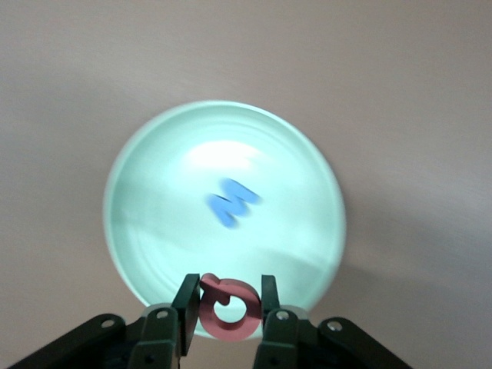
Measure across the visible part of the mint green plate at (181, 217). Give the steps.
Physical size ≈ 19.9 cm
Edges: (104, 200), (343, 207)
Size in the image = √((343 - 104)² + (207 - 200)²) = 239 px
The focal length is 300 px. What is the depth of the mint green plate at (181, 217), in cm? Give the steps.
Distance = focal length × physical size / size in the image = 300 × 19.9 / 239 = 25.0 cm
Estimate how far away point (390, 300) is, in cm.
25.8
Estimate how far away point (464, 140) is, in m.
0.237
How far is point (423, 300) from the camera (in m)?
0.254
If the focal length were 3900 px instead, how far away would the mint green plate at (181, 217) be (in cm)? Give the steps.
Distance = focal length × physical size / size in the image = 3900 × 19.9 / 239 = 324.7 cm
